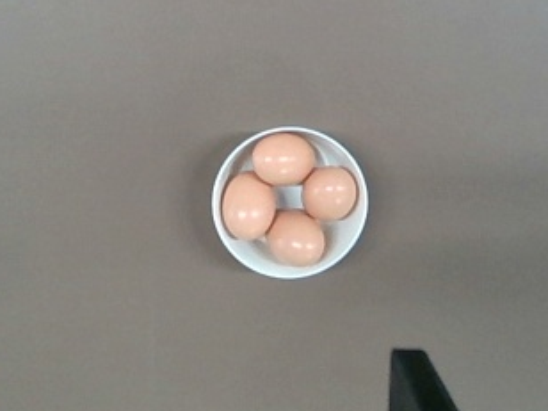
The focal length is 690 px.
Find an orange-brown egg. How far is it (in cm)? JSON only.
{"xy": [296, 239], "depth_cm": 53.8}
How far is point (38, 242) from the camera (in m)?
0.58
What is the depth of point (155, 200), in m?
0.58
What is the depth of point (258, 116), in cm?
56.8
